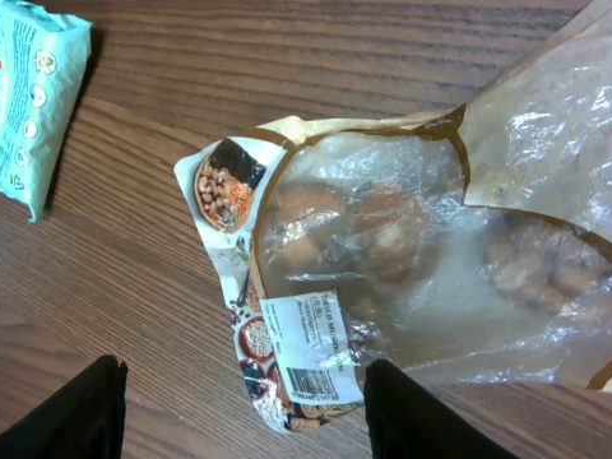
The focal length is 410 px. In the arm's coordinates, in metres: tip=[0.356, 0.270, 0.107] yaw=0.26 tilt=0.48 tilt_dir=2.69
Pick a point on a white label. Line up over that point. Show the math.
White label: pixel (302, 318)
Where the gripper would land: (326, 292)
Offset right in the picture ≈ -0.010 m
Offset up in the picture ≈ -0.012 m
Picture right, in the arm's axes = (cos(yaw), sin(yaw)) = (cos(0.26), sin(0.26)) = (0.966, 0.257)
Picture up, in the arm's axes = (-sin(yaw), cos(yaw)) = (-0.257, 0.966)
Move = offset right × picture right + offset up × picture up = -0.010 × (0.966, 0.257) + (-0.012) × (-0.257, 0.966) = (-0.007, -0.014) m
New position = tip + move = (0.356, 0.270) + (-0.007, -0.014) = (0.349, 0.256) m
Length of the move = √((-0.007)² + (-0.014)²) = 0.016 m
Lined up to begin with (within 0.02 m)? 0.016 < 0.02, so yes
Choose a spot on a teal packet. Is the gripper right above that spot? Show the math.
Teal packet: pixel (33, 43)
Where the gripper would land: (326, 292)
Offset right in the picture ≈ -0.163 m
Offset up in the picture ≈ 0.117 m
Picture right, in the arm's axes = (cos(yaw), sin(yaw)) = (cos(0.26), sin(0.26)) = (0.966, 0.257)
Picture up, in the arm's axes = (-sin(yaw), cos(yaw)) = (-0.257, 0.966)
Move = offset right × picture right + offset up × picture up = -0.163 × (0.966, 0.257) + 0.117 × (-0.257, 0.966) = (-0.188, 0.071) m
New position = tip + move = (0.356, 0.270) + (-0.188, 0.071) = (0.168, 0.341) m
Length of the move = √((-0.188)² + 0.071²) = 0.201 m
Lined up (within 0.02 m)? 0.201 ≥ 0.02, so no
